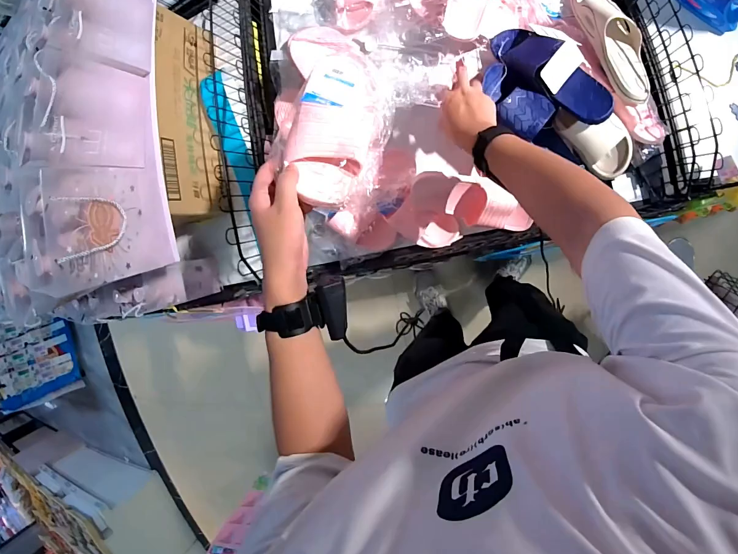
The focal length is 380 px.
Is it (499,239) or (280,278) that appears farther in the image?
(499,239)

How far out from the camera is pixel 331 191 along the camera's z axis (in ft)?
1.296

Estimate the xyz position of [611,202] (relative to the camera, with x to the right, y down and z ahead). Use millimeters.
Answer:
(222, -65, 291)

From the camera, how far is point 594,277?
281 millimetres

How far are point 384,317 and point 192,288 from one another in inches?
36.06

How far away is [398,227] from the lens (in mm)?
687

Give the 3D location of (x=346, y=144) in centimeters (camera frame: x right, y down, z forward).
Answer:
(-2.6, -14.4, 39.5)

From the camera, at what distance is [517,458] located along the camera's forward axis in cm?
22.9

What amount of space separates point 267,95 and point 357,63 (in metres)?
0.385

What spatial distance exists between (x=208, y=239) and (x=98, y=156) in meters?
0.415

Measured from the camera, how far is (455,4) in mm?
540

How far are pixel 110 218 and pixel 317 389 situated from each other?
1.246 feet

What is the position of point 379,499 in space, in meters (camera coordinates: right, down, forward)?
(0.004, 0.173, 0.257)

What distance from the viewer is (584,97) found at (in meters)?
0.481

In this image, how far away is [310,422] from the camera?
405 mm

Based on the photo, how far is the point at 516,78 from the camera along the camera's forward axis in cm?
53.4

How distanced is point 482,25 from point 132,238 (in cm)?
69.7

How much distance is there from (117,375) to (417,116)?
265.6cm

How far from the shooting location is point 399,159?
696 mm
